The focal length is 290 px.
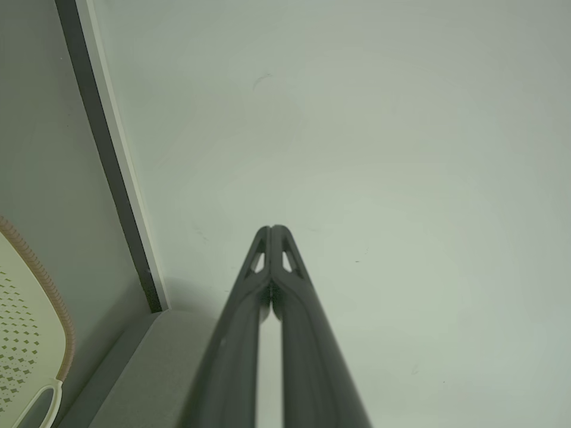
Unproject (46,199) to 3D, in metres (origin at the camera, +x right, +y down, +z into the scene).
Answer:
(-0.408, -0.024, 0.460)

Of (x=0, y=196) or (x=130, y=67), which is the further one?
(x=130, y=67)

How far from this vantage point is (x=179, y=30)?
0.443m

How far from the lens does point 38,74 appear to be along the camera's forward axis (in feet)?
1.407

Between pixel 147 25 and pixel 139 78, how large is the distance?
9.1 centimetres

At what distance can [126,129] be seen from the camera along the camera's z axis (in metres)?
0.546

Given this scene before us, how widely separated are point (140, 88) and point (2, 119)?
0.703ft

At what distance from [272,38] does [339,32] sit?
100 millimetres

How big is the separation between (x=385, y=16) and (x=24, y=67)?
544 mm

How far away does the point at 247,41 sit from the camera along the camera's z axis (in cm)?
44.0

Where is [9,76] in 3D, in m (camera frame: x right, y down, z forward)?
(-0.410, -0.205, 0.381)

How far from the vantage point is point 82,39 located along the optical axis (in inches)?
17.96

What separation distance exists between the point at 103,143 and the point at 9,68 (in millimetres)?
203

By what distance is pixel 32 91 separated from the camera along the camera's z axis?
1.386 ft

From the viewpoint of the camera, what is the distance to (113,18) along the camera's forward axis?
0.435m

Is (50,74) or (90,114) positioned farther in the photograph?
(90,114)

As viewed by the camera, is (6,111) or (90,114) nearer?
(6,111)

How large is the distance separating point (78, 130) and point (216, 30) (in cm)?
33.5

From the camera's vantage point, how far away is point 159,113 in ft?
1.695

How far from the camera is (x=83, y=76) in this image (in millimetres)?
502

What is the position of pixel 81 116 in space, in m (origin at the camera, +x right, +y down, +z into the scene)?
(-0.402, -0.192, 0.533)
